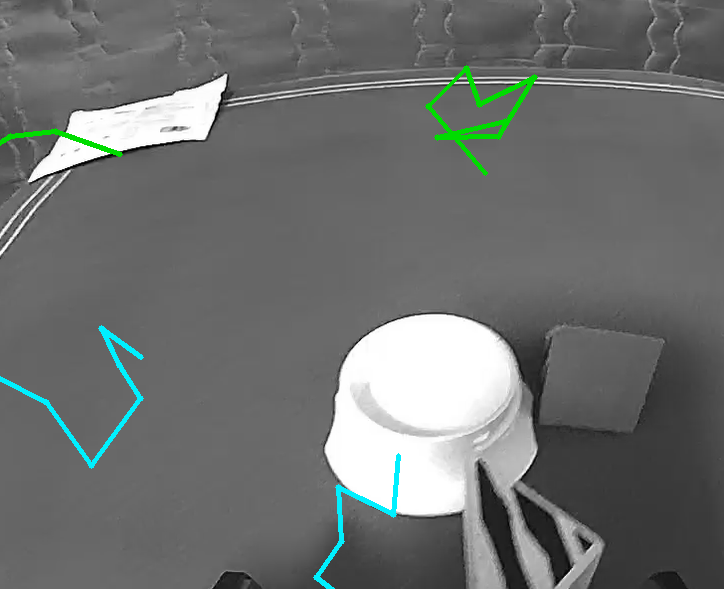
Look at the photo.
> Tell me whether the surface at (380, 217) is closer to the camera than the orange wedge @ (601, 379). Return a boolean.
False
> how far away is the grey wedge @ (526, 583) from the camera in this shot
Somewhere near 11.0 centimetres.
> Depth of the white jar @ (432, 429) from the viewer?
Maybe 15.4 centimetres.
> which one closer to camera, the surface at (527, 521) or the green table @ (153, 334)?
It's the surface at (527, 521).
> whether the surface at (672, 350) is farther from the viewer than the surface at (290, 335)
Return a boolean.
False
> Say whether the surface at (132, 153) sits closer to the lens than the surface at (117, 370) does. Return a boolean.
False
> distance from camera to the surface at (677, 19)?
Roughly 45.0 centimetres from the viewpoint.
